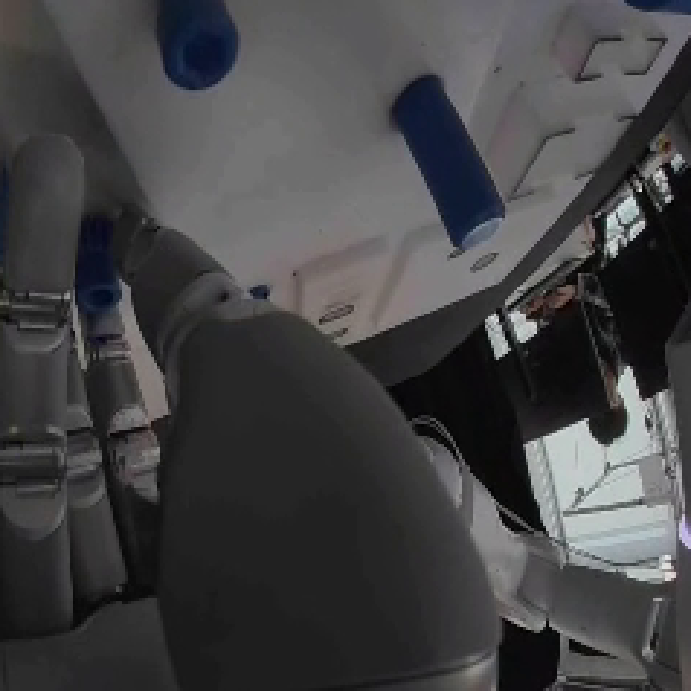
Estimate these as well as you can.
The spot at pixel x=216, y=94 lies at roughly eight centimetres from the camera.
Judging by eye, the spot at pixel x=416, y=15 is nine centimetres from the camera.
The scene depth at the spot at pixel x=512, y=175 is seventeen centimetres.
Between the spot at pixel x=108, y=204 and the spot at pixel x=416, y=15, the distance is ten centimetres.
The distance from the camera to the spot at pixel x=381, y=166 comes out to thirteen centimetres.
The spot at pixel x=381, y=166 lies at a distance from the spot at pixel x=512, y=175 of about eight centimetres.
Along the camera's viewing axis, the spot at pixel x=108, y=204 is ten centimetres out.
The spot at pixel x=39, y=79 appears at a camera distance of six centimetres.
